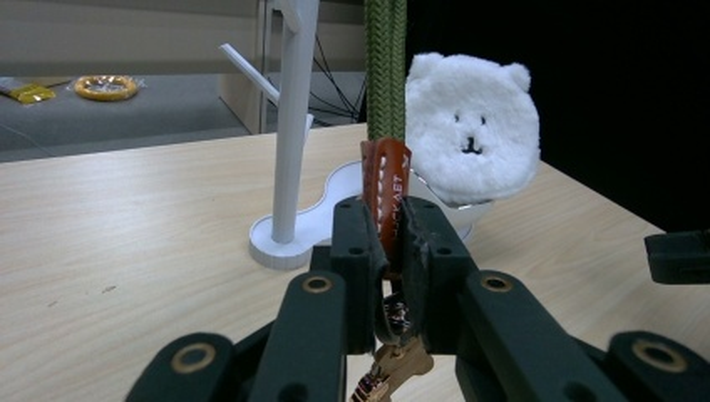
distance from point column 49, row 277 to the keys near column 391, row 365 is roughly 28.3 cm
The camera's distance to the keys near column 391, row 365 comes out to 9.7 cm.
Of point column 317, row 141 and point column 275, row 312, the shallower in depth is point column 275, row 312.
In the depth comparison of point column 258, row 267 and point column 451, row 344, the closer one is point column 451, row 344.
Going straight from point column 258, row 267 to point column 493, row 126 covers 24.1 cm.
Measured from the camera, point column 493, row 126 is 32.8 cm away.
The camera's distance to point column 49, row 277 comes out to 26.0 cm.
